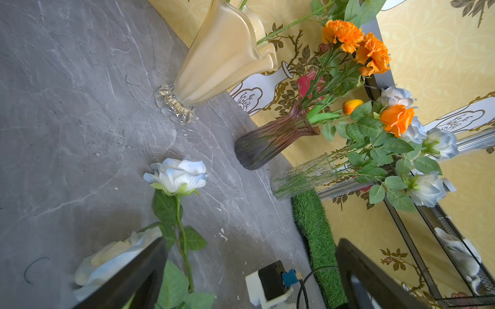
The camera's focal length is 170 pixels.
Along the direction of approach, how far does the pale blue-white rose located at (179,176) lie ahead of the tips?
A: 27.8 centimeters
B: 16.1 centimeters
B
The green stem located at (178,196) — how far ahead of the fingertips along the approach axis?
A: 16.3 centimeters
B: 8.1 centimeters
A
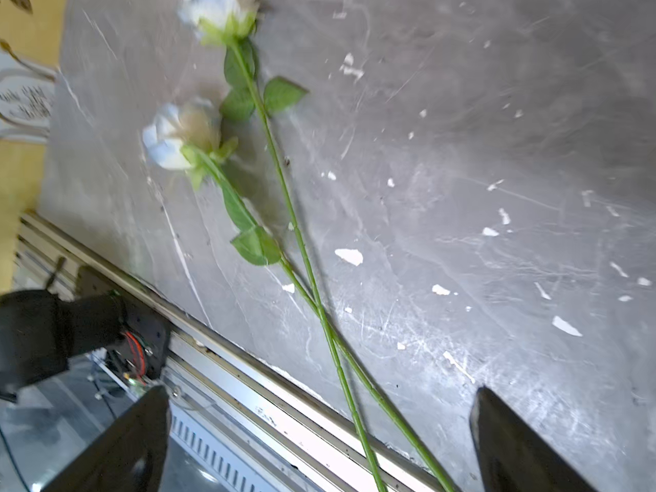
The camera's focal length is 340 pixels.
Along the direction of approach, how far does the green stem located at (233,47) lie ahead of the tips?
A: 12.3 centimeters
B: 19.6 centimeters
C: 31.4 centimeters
C
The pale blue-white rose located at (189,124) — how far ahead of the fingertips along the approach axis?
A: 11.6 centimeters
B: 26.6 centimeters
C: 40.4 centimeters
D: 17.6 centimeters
B
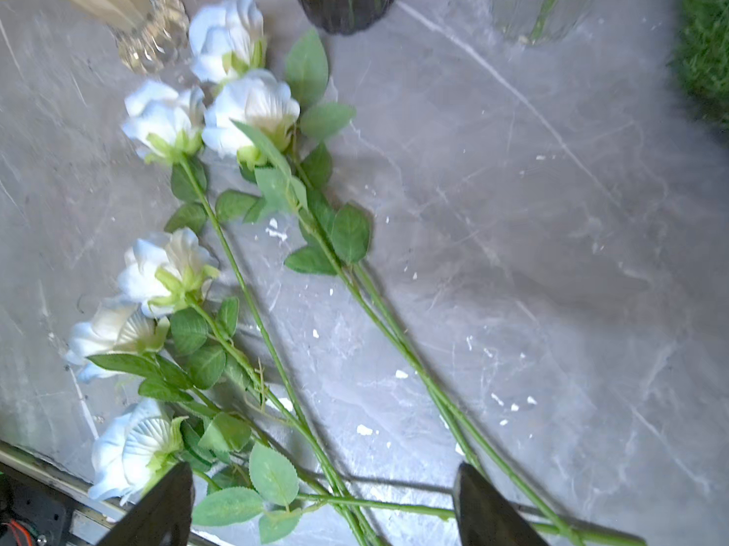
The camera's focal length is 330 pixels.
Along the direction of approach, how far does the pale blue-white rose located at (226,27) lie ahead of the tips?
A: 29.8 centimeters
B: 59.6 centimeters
A
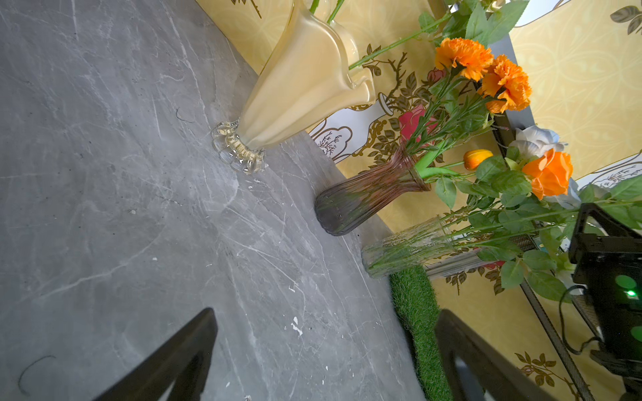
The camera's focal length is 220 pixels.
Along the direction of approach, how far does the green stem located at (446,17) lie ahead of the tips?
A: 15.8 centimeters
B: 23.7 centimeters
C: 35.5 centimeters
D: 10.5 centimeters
C
